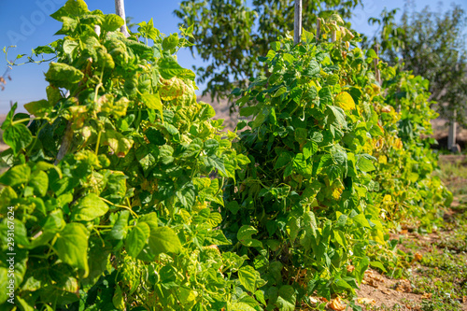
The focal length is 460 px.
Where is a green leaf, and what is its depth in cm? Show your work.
Pixel: (73, 246)
Endpoints: (69, 223), (84, 276)
Span in the image = √((84 - 69)² + (276 - 223)²) = 55 px
True span ≈ 10.6 cm
Depth = focal length × true span / span in the image = 460 × 10.6 / 55 = 88.7 cm
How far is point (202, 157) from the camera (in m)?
1.119
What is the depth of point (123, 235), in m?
0.962
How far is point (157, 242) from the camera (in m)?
0.977
